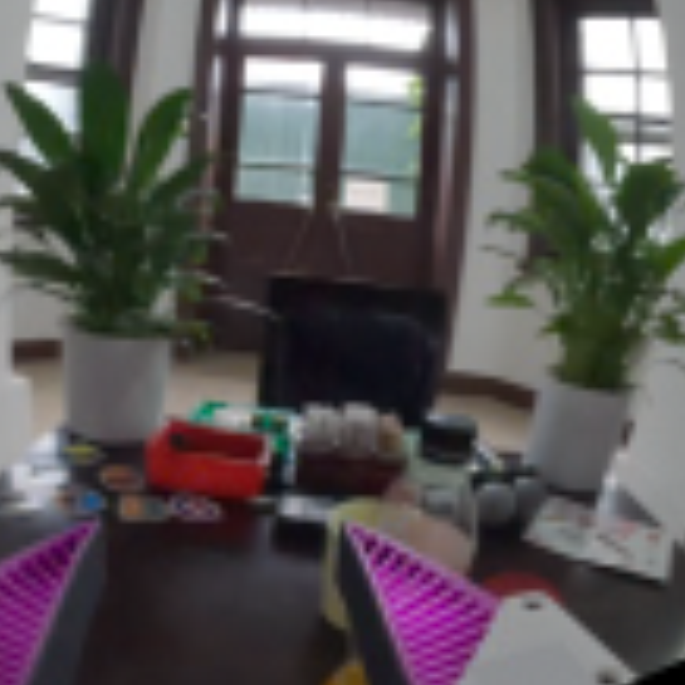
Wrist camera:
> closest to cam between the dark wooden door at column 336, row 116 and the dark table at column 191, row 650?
Looking at the dark wooden door at column 336, row 116 and the dark table at column 191, row 650, what sits nearer the lens is the dark table.
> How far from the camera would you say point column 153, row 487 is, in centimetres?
The distance from the camera to point column 153, row 487 is 62.8 cm.
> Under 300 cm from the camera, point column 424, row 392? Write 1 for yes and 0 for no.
1
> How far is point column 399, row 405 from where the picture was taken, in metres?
Point column 399, row 405 sits 1.196 m from the camera.
